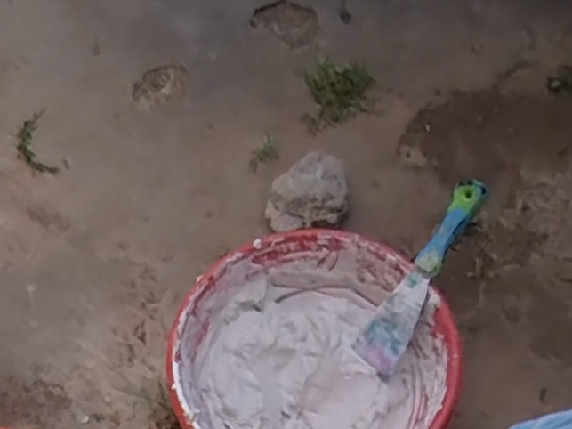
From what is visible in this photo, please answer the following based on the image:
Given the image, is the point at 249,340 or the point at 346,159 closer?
the point at 249,340

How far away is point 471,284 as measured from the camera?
761mm

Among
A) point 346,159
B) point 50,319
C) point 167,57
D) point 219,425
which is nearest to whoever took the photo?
point 219,425

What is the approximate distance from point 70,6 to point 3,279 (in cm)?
54.2

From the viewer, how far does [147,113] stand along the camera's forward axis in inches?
36.60

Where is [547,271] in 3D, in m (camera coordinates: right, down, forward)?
(0.295, 0.064, 0.761)

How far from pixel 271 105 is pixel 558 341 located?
1.623 feet

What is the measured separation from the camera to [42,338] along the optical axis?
722mm

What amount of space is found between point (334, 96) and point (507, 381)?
17.85 inches

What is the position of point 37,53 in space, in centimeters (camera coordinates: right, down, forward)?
(-38.9, -25.2, 103.8)

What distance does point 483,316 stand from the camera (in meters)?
0.737

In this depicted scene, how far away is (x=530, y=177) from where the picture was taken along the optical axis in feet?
2.803

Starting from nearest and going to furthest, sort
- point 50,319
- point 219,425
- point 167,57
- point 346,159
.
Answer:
point 219,425 → point 50,319 → point 346,159 → point 167,57

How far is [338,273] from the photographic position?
2.352 ft

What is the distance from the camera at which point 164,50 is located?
3.380ft

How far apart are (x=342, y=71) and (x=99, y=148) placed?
0.364 meters

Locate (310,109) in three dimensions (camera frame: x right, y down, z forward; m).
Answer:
(0.034, -0.147, 0.937)

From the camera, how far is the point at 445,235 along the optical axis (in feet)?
2.066

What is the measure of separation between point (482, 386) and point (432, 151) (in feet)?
1.073

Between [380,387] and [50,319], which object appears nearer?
[380,387]

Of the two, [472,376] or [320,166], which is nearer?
[472,376]

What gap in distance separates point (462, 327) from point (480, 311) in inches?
1.35

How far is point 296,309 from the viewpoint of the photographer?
701 mm
